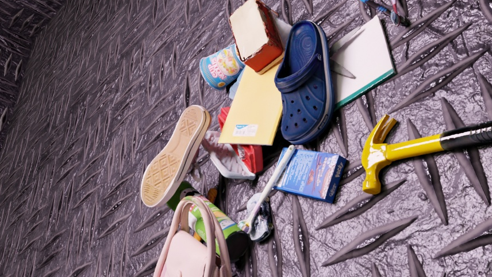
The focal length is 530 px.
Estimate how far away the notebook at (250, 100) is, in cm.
112.0
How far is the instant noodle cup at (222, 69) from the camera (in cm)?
132.6
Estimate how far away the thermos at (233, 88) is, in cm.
123.0
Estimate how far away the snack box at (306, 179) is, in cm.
98.9
